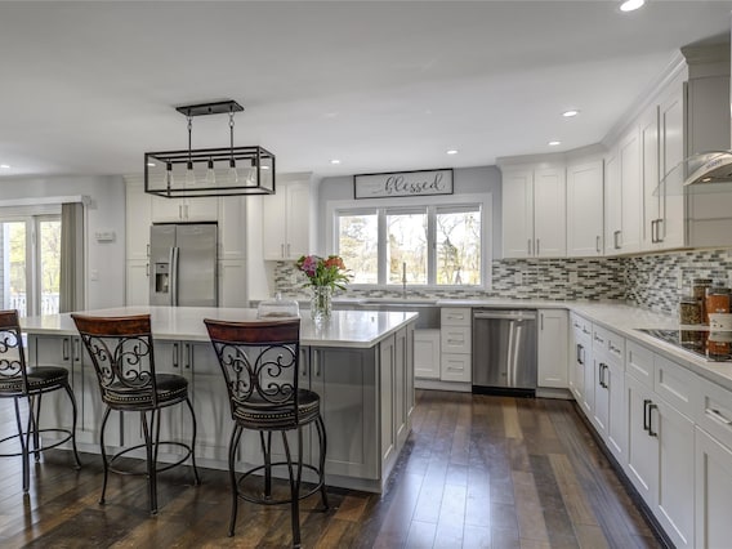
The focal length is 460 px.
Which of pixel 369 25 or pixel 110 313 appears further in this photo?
pixel 110 313

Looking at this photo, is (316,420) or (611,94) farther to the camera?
(611,94)

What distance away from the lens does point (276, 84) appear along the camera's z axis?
117 inches

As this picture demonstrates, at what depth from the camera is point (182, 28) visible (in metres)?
2.27

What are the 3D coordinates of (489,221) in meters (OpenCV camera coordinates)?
(1.45, -0.63, 5.48)

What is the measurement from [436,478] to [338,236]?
3766 mm

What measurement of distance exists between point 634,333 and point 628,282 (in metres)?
2.65

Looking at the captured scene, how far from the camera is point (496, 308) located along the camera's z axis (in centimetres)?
472

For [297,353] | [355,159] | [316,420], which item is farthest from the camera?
[355,159]

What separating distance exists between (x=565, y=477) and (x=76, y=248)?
610 centimetres

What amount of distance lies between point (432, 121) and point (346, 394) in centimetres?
234

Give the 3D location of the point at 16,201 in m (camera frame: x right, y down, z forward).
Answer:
(-4.75, -0.99, 6.06)

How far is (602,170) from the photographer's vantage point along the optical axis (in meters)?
4.53

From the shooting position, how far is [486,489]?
105 inches

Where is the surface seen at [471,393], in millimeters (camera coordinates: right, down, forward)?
(1089, 1241, 4825)

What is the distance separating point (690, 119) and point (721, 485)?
6.67 feet

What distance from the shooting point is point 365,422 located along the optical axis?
2.56 m

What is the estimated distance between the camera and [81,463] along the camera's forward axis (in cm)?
293

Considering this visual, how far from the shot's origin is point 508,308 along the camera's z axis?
4.68 m

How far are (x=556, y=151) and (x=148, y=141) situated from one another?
13.1 feet

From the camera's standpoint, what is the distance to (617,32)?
2.40 meters

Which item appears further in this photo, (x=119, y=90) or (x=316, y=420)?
(x=119, y=90)

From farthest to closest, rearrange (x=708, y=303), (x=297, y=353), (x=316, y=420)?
(x=708, y=303), (x=316, y=420), (x=297, y=353)
